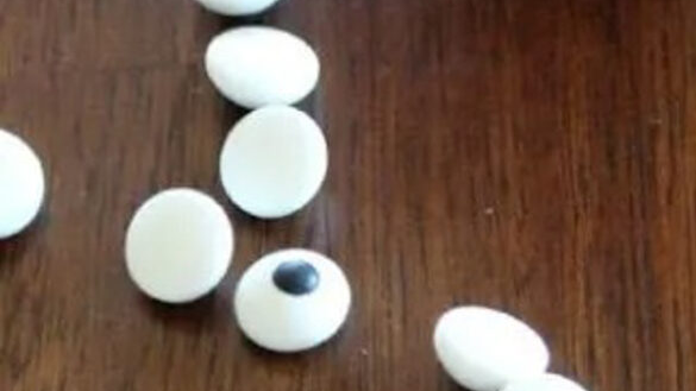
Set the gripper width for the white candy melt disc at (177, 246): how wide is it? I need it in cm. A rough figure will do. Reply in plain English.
roughly 1 centimeter
